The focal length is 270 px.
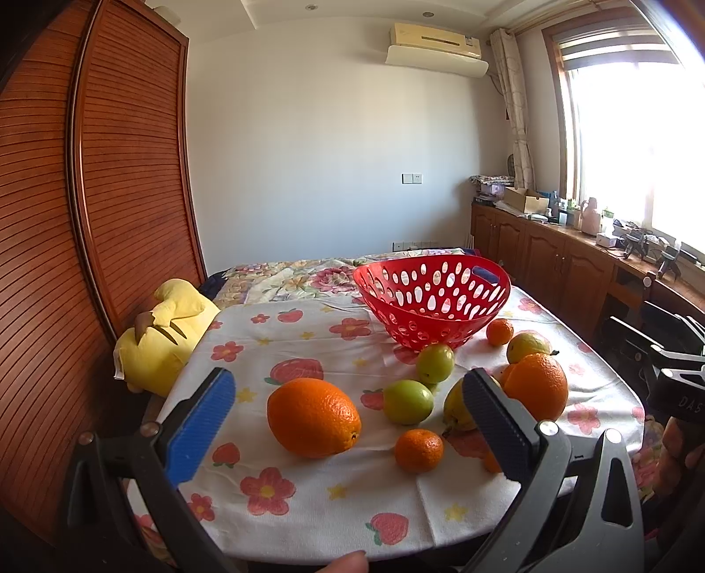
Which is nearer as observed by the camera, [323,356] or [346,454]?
[346,454]

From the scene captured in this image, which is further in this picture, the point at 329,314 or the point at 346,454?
the point at 329,314

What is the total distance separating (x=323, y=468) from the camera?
0.222 m

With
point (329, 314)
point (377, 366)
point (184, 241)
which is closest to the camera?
point (377, 366)

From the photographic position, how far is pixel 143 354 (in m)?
0.461

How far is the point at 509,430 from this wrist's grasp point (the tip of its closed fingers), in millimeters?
82

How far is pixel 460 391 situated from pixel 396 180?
2.115m

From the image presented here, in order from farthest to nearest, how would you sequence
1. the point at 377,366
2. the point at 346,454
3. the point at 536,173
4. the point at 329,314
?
the point at 536,173
the point at 329,314
the point at 377,366
the point at 346,454

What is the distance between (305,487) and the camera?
20.3cm

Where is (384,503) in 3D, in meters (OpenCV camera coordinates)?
(0.032, 0.187, 0.185)

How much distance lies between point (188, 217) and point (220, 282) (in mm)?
370

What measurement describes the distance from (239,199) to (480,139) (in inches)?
85.18

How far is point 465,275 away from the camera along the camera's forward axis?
1.519 feet

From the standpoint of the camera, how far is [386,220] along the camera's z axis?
2218 millimetres

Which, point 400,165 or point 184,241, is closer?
point 184,241

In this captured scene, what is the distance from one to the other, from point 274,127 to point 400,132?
3.305 ft

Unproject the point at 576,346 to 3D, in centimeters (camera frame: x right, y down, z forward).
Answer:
(38.9, 9.1, 33.4)

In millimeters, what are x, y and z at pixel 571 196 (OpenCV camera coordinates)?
(1647, -711, 1402)

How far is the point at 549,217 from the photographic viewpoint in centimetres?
144.5

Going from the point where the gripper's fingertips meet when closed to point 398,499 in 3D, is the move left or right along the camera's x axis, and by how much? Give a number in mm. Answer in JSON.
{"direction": "right", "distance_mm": 44}

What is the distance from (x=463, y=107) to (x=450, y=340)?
7.811 ft

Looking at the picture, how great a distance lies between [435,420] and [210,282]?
129.7 cm

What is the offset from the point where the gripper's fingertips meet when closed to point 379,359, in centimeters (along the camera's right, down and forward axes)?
(4.3, 6.0, 24.9)

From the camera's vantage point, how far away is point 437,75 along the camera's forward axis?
5.428ft

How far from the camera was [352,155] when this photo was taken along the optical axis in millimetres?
1954

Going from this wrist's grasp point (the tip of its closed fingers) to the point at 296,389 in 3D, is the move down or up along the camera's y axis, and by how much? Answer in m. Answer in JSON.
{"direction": "down", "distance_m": 0.052}

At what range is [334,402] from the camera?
22.2cm
